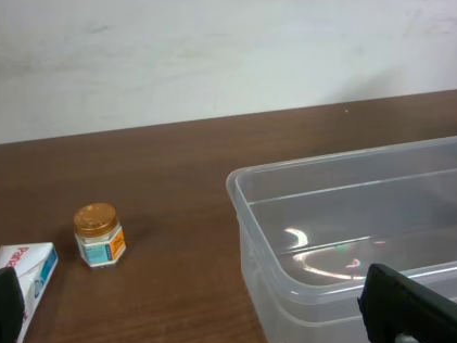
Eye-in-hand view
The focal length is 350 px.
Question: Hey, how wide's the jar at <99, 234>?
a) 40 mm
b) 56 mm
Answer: a) 40 mm

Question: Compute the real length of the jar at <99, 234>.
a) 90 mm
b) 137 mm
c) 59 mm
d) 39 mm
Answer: c) 59 mm

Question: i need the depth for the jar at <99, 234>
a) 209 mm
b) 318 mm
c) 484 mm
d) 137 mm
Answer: b) 318 mm

